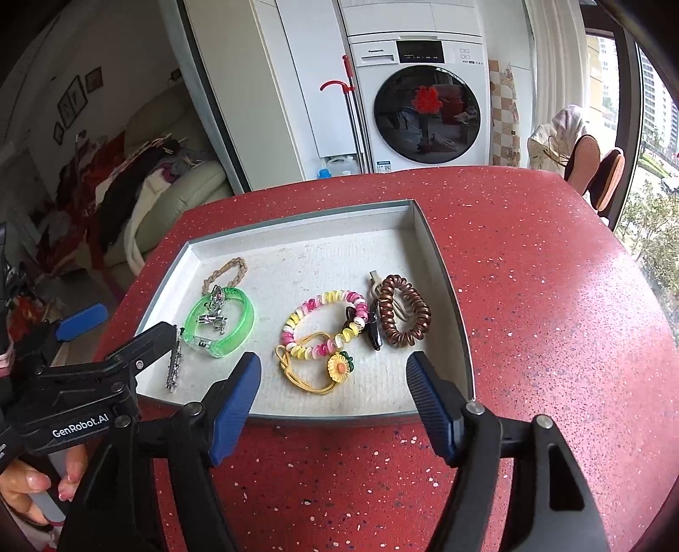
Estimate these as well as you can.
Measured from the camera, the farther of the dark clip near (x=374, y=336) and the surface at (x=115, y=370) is the dark clip near (x=374, y=336).
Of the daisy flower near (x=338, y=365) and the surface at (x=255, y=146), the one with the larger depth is the surface at (x=255, y=146).
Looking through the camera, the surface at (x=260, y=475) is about 142 millimeters away.
